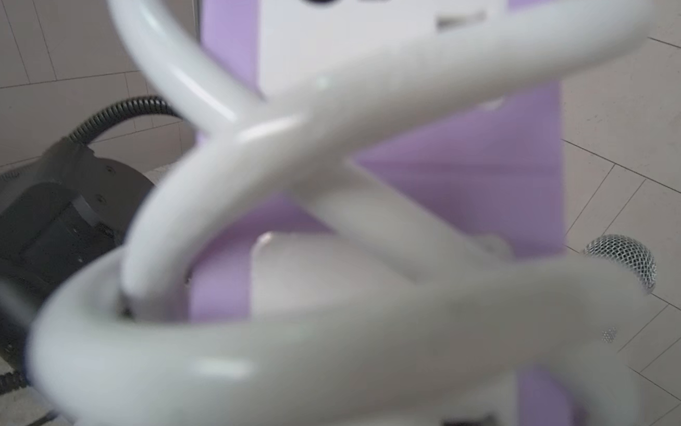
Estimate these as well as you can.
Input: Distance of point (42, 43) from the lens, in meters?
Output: about 0.631 meters
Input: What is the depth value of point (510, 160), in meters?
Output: about 0.053 meters
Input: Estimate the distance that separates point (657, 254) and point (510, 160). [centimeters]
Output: about 55.7 centimeters
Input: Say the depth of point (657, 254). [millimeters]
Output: about 436 millimeters
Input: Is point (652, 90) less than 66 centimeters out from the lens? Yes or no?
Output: yes
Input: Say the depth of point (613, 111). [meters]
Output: about 0.406 meters
